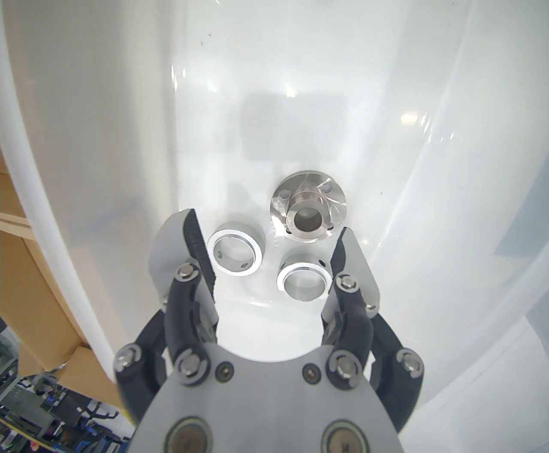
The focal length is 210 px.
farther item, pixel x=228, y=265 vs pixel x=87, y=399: pixel x=87, y=399
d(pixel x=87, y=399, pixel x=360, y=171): 395.6 centimeters
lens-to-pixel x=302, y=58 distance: 11.6 centimeters
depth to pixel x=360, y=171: 14.1 centimeters
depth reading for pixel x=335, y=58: 11.4 centimeters
